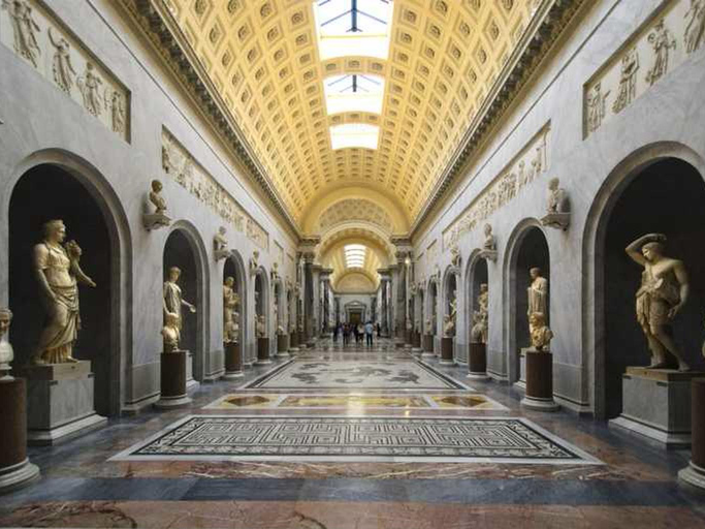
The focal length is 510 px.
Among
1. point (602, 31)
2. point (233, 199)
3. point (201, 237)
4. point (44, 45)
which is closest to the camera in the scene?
point (44, 45)

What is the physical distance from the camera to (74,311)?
750 centimetres

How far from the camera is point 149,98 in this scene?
413 inches

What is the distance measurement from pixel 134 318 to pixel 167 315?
1221 mm

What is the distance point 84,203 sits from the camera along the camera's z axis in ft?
28.6

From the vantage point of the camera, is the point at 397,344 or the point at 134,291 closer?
the point at 134,291

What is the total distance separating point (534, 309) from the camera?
10.3 metres

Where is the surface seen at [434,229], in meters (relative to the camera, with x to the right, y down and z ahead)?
(4.28, -1.81, 26.48)

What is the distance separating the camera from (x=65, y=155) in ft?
24.9

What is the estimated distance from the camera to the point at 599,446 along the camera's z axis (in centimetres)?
670

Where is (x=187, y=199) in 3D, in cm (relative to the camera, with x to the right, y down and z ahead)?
(-413, -161, 1273)

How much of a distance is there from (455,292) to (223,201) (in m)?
10.4

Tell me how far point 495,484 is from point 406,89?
59.7ft

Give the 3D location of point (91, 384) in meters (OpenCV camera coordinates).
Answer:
(-4.08, 1.88, 7.97)

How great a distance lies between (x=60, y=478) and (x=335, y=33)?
17.5m

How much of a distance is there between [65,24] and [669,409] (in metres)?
10.00

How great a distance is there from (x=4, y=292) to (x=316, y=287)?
35.3 meters

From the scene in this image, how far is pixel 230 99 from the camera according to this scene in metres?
16.1

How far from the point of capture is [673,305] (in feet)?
22.3

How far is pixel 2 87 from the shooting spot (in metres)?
6.14

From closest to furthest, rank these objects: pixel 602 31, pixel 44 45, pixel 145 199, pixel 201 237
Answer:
1. pixel 44 45
2. pixel 602 31
3. pixel 145 199
4. pixel 201 237

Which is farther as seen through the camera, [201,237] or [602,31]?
[201,237]

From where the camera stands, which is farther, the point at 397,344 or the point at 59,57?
the point at 397,344
